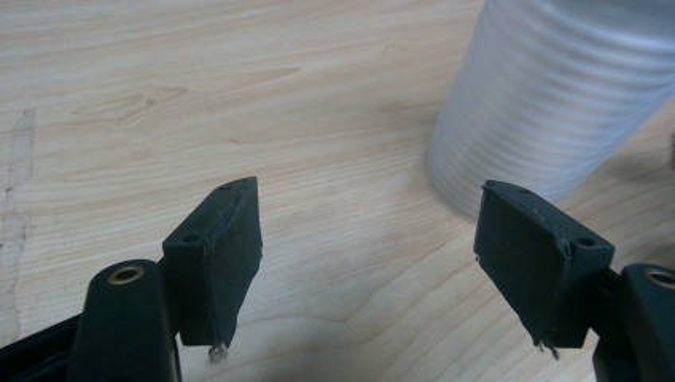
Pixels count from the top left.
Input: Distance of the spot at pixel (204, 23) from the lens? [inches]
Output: 10.0 in
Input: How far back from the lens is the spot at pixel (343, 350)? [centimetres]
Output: 13.0 cm
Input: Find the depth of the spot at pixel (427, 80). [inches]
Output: 9.3 in
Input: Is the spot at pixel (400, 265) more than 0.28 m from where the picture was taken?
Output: no
